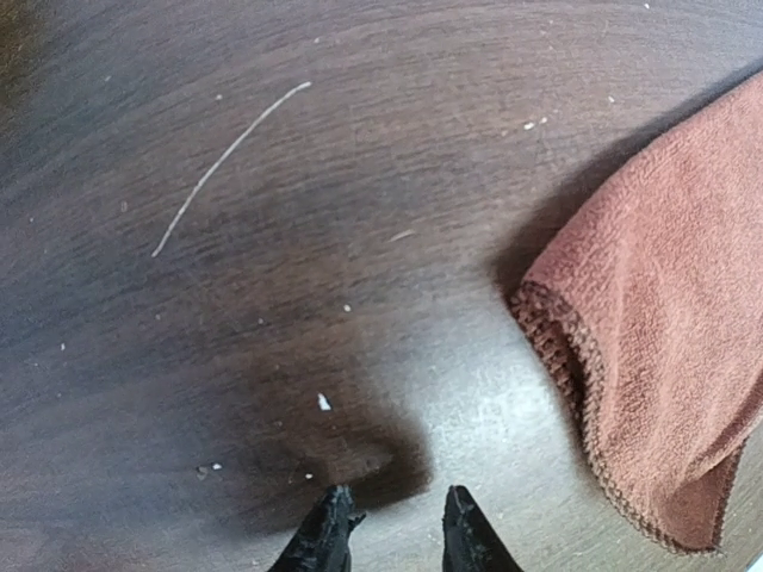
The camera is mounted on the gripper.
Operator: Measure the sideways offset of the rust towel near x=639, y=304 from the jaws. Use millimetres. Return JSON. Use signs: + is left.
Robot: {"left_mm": -74}
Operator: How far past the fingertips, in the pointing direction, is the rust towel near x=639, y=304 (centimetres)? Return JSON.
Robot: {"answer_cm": 3.4}
